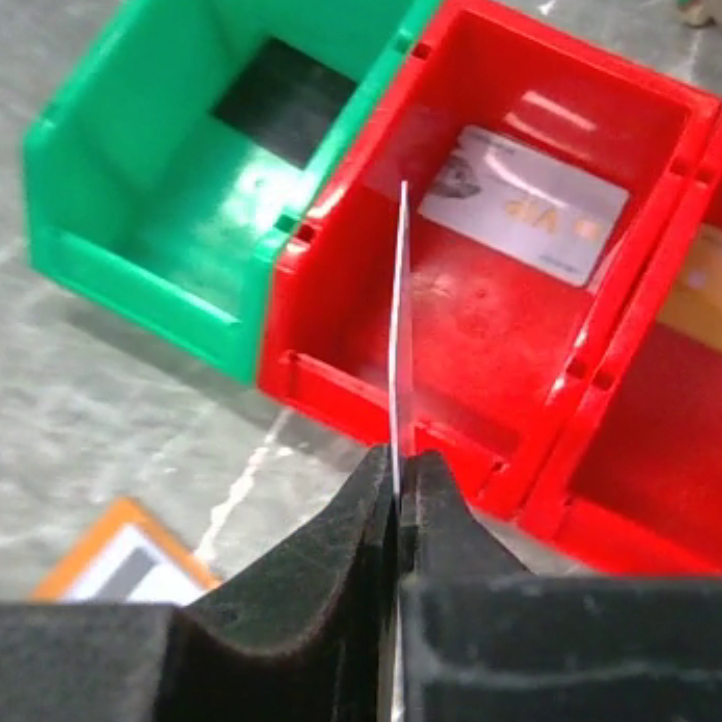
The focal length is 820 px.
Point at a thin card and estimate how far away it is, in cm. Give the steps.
Location: (527, 204)
Opposite edges: (443, 166), (606, 241)
Apparent size = sqrt((606 - 443)^2 + (241 - 166)^2) = 179 px
True size ≈ 8.5 cm
Depth = focal length * true size / apparent size = 820 * 8.5 / 179 = 38.9 cm
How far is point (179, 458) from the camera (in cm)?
36.8
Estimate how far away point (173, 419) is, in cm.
37.3
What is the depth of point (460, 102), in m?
0.375
